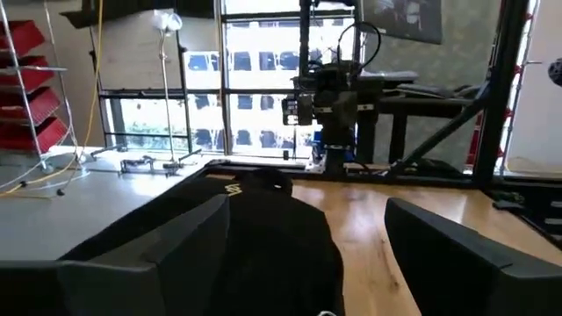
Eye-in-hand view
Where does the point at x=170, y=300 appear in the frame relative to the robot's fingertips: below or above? below
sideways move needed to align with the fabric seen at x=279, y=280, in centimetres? left 1.4 cm
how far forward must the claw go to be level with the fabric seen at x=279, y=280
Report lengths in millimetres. 120 mm
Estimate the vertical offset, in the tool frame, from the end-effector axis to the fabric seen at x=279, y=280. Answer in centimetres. down 14.5 cm
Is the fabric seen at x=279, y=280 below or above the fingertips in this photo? below
